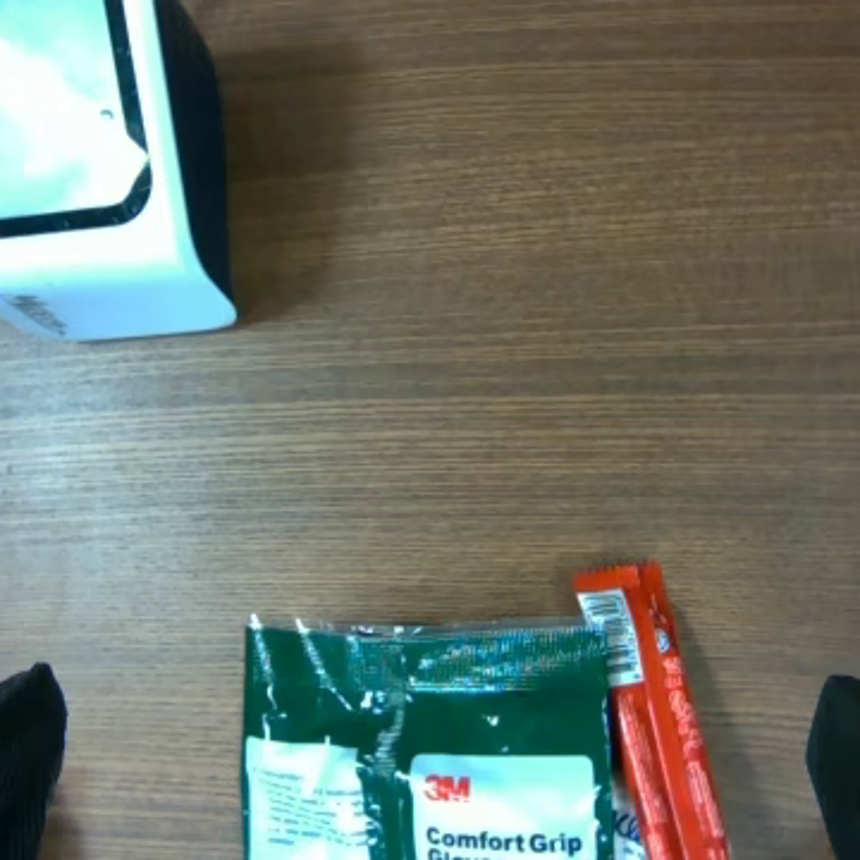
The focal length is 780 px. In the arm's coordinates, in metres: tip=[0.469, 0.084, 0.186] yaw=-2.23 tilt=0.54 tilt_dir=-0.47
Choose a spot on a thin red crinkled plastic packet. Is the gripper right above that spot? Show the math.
Thin red crinkled plastic packet: pixel (622, 593)
Spot straight below the gripper: (497, 575)
Offset right in the picture ~ 0.044 m
Offset up in the picture ~ -0.004 m
Picture right, in the arm's axes = (cos(yaw), sin(yaw)) = (cos(-2.23), sin(-2.23)) = (-0.612, -0.790)
Picture up, in the arm's axes = (-sin(yaw), cos(yaw)) = (0.790, -0.612)
Move = offset right * picture right + offset up * picture up = 0.044 * (-0.612, -0.790) + (-0.004) * (0.790, -0.612) = (-0.030, -0.032) m
Goal = tip + move = (0.469, 0.084) + (-0.030, -0.032) = (0.439, 0.052) m
Length of the move = sqrt((-0.030)**2 + (-0.032)**2) = 0.044 m
Lined up (within 0.02 m)? 0.044 >= 0.02, so no
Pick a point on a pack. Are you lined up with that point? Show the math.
Pack: pixel (426, 729)
Spot straight below the gripper: (497, 575)
Offset right in the picture ~ -0.023 m
Offset up in the picture ~ -0.049 m
Picture right, in the arm's axes = (cos(yaw), sin(yaw)) = (cos(-2.23), sin(-2.23)) = (-0.612, -0.790)
Picture up, in the arm's axes = (-sin(yaw), cos(yaw)) = (0.790, -0.612)
Move = offset right * picture right + offset up * picture up = -0.023 * (-0.612, -0.790) + (-0.049) * (0.790, -0.612) = (-0.025, 0.048) m
Goal = tip + move = (0.469, 0.084) + (-0.025, 0.048) = (0.444, 0.132) m
Length of the move = sqrt((-0.025)**2 + 0.048**2) = 0.054 m
Lined up (within 0.02 m)? 0.054 >= 0.02, so no
